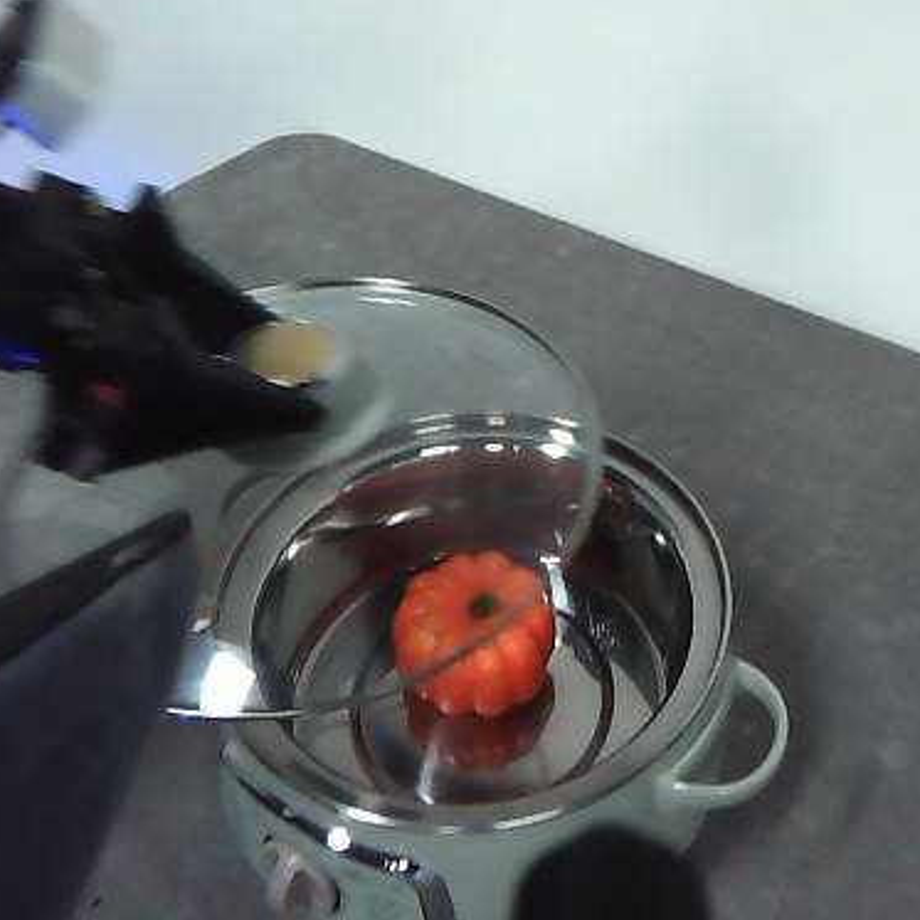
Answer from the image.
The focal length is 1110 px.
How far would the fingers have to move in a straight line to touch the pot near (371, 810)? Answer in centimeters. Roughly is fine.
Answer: 35 cm
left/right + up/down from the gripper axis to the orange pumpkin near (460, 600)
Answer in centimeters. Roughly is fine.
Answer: Left 6 cm and down 25 cm
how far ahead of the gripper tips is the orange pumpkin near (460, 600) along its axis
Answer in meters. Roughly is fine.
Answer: 0.34 m
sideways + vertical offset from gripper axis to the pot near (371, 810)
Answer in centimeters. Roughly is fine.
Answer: Left 8 cm and down 26 cm
